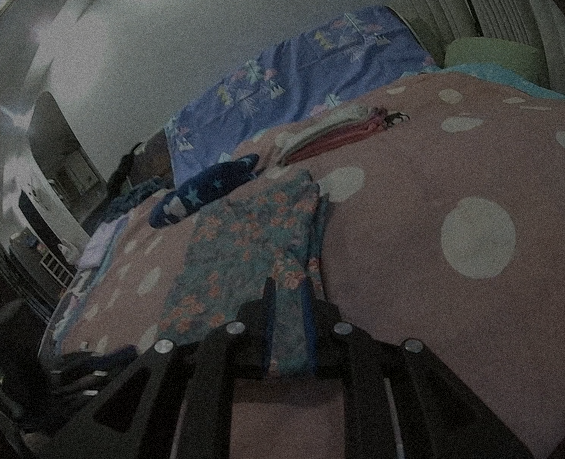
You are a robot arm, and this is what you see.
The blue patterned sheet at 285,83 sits 95.0 cm from the camera.
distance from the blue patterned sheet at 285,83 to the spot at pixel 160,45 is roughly 94.8 cm
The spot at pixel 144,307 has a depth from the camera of 34.4 cm.
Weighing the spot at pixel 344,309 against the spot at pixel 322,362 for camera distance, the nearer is the spot at pixel 322,362.
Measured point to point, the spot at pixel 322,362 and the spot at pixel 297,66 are 118.3 cm apart.
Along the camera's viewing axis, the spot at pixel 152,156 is 126.5 cm out.
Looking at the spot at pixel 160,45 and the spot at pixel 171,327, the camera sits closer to the spot at pixel 171,327.
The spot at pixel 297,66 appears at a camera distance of 91.1 cm.
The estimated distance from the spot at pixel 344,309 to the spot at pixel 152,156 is 150.6 cm.
